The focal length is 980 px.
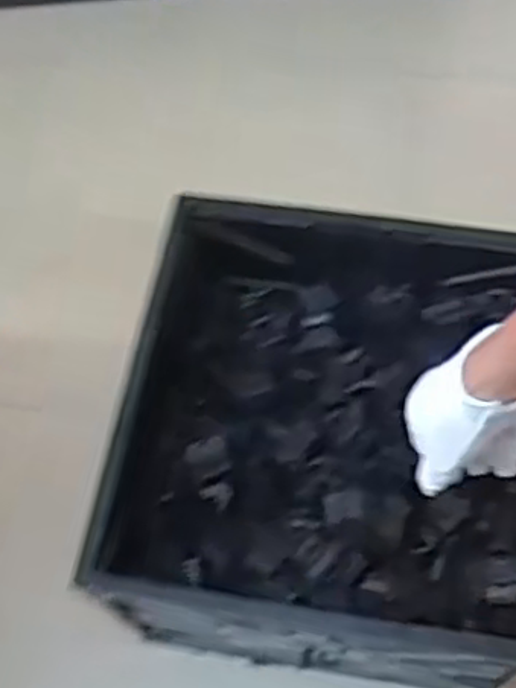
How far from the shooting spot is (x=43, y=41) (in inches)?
60.36

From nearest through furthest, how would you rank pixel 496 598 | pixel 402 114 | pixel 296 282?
pixel 496 598
pixel 296 282
pixel 402 114

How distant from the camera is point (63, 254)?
4.892 feet

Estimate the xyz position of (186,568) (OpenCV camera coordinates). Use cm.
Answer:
(-7.0, 22.1, 99.0)

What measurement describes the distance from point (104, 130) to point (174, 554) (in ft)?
2.52

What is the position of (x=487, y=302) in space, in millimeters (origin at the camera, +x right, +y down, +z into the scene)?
(255, -46, 1076)

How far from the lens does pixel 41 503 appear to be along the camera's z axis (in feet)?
4.27

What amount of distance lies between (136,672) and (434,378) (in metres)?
0.70

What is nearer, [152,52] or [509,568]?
[509,568]

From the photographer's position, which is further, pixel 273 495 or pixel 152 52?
pixel 152 52

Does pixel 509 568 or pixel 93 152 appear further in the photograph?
pixel 93 152

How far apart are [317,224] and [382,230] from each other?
0.232 ft

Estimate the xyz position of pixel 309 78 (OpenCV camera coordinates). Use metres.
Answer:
(0.079, -0.403, 1.471)

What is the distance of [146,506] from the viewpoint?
3.373 ft

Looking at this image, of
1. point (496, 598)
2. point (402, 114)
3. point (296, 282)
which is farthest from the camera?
point (402, 114)

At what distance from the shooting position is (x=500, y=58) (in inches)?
55.88

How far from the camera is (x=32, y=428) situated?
1.34m

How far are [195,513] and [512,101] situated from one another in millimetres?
809

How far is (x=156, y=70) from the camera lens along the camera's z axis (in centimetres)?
150.1

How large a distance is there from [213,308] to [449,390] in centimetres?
62.0

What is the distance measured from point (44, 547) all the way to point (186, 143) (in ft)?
2.13

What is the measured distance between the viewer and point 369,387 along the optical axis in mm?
1065

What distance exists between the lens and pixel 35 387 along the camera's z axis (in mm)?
1383
